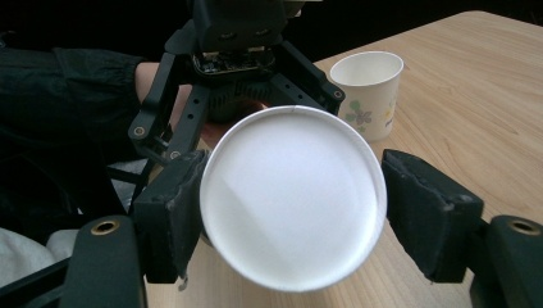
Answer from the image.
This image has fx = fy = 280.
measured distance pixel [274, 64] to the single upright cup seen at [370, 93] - 134 mm
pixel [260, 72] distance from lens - 169 mm
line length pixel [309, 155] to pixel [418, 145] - 255 mm
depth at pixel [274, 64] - 174 mm
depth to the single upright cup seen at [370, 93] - 270 mm
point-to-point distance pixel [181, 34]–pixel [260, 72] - 52 mm
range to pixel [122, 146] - 1445 mm
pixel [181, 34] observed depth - 166 mm
